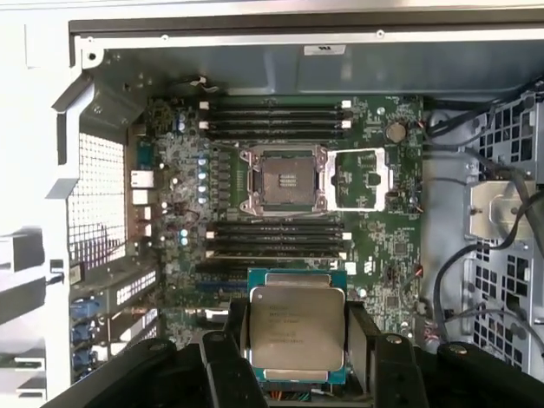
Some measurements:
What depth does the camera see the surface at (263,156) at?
That's 371 millimetres.
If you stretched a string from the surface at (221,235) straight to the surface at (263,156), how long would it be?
96 millimetres
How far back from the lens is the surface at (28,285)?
The surface at (28,285) sits about 374 millimetres away.
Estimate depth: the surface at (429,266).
Its depth is about 385 millimetres.
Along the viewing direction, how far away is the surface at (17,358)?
Roughly 388 millimetres from the viewpoint.
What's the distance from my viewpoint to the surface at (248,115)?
371 millimetres, roughly.
